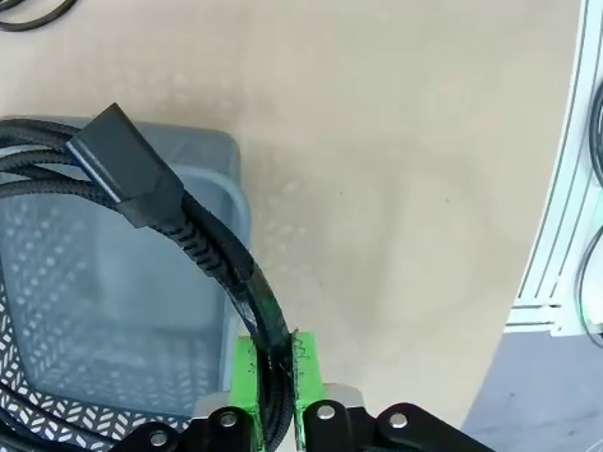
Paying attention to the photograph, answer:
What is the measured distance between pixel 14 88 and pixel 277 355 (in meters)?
0.30

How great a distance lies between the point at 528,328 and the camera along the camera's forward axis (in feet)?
2.03

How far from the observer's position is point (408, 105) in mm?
324

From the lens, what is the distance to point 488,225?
1.216ft

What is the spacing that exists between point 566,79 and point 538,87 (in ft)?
0.10

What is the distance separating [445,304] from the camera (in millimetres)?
400

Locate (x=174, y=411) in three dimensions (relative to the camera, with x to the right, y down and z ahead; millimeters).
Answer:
(-124, 185, 421)

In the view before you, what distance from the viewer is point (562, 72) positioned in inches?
12.66

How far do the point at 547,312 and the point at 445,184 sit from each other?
392 mm

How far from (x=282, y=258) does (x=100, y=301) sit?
0.16 meters

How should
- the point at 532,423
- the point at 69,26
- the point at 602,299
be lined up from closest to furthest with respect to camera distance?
the point at 69,26 → the point at 602,299 → the point at 532,423

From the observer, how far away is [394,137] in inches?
13.12

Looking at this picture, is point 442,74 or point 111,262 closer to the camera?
point 442,74

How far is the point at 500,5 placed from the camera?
29.7 centimetres

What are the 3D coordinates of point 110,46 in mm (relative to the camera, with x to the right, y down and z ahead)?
(-133, -126, 288)

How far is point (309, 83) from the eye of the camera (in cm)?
31.2

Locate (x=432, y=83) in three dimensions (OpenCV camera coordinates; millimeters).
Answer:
(97, -104, 319)

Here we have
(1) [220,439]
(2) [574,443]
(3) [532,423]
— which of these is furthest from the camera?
(2) [574,443]

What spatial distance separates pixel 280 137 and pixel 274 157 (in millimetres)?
16

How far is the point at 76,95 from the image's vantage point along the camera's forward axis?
0.30 m

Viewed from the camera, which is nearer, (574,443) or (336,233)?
(336,233)

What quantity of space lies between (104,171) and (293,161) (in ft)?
0.79

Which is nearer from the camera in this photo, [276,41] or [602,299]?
[276,41]
